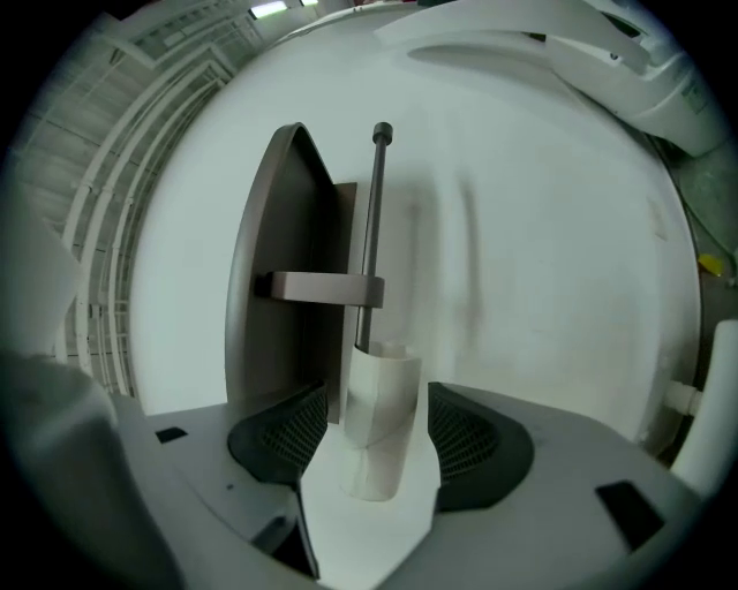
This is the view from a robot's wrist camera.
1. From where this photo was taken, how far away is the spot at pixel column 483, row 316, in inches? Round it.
6 in from the camera.
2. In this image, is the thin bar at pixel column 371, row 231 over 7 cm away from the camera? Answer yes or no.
Yes.
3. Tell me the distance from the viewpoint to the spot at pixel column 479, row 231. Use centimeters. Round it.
17 cm or so.
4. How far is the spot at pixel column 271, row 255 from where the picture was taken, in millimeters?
The spot at pixel column 271, row 255 sits about 114 mm away.
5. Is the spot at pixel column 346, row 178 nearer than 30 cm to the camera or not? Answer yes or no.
Yes.
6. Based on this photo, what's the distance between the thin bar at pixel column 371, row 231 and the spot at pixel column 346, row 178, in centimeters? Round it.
roughly 13 cm
